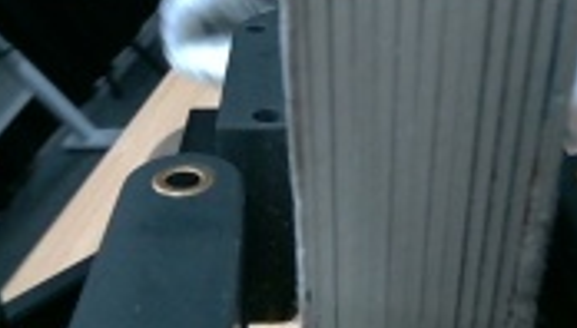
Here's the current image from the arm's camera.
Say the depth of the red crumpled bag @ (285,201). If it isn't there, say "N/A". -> N/A
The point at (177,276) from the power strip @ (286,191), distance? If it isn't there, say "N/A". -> N/A
